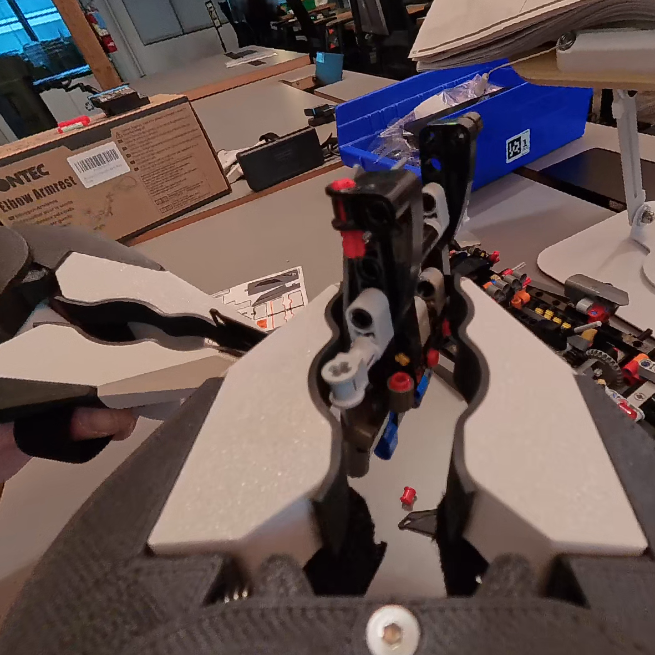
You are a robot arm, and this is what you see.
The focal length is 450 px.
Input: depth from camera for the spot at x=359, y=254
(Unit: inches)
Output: About 4.0in.
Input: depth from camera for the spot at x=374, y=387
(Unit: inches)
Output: About 4.9in.
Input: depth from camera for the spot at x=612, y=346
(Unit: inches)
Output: About 10.3in.
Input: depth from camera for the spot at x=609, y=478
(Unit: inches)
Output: About 2.6in.
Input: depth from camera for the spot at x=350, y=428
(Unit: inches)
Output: About 4.7in.
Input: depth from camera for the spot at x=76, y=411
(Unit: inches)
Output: About 7.9in.
